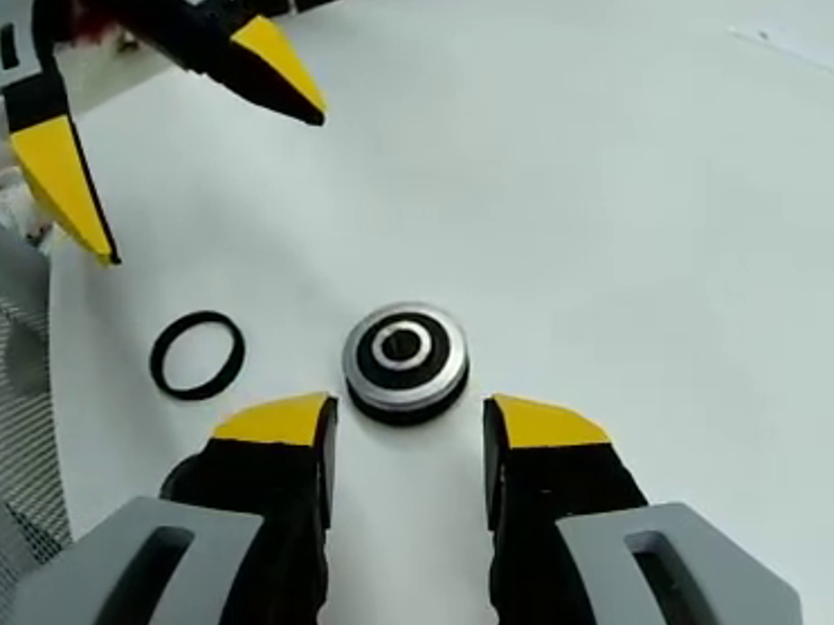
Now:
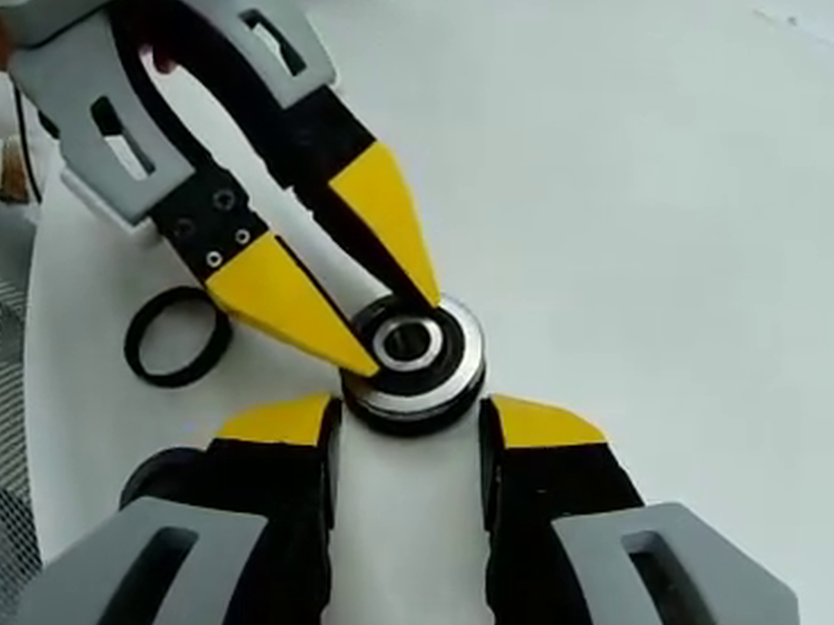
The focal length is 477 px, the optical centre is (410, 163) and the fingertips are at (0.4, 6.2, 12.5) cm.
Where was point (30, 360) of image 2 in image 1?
[57, 383]
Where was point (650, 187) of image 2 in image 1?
[627, 202]
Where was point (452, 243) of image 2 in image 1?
[442, 256]
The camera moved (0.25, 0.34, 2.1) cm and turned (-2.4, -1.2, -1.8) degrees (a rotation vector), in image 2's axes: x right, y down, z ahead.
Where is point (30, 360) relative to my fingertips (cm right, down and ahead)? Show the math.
Same point in image 1: (57, 383)
Lens distortion: too large to triangulate
Depth ≈ 15.1 cm
Right of the camera ≈ -17.2 cm
Down from the camera ≈ 9.0 cm
Offset = (right, down, depth) − fingertips = (-17.2, 9.0, 15.1) − (0.4, 6.2, 12.5) = (-17.6, 2.8, 2.6) cm
Between the fingers? no
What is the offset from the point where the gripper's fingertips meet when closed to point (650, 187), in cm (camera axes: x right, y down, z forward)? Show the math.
Same point in image 1: (627, 202)
Lens distortion: too large to triangulate
Depth ≈ 18.9 cm
Right of the camera ≈ 10.5 cm
Down from the camera ≈ 1.1 cm
Offset = (right, down, depth) − fingertips = (10.5, 1.1, 18.9) − (0.4, 6.2, 12.5) = (10.1, -5.1, 6.4) cm
Between the fingers? no
